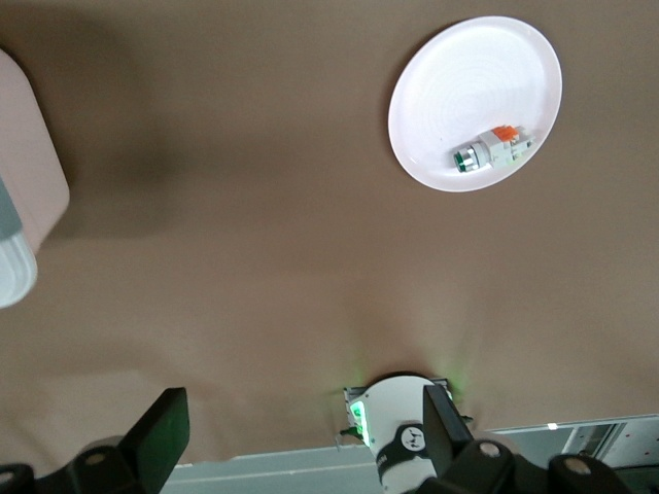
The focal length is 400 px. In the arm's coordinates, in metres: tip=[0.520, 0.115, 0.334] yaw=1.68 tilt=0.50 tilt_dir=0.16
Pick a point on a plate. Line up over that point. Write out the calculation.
Plate: pixel (486, 74)
Where the gripper would land: (310, 127)
Offset right in the image ≈ 0.186 m
Offset up in the image ≈ 0.054 m
Image right, in the arm's axes = (cos(yaw), sin(yaw)) = (cos(1.68), sin(1.68)) = (-0.109, 0.994)
Image up, in the arm's axes = (-sin(yaw), cos(yaw)) = (-0.994, -0.109)
Move = offset right × image right + offset up × image up = 0.186 × (-0.109, 0.994) + 0.054 × (-0.994, -0.109) = (-0.074, 0.179) m
New position = tip + move = (0.520, 0.115) + (-0.074, 0.179) = (0.446, 0.294) m
Distance to move = √((-0.074)² + 0.179²) = 0.194 m
Lined up before moving (within 0.02 m)? 0.194 ≥ 0.02, so no
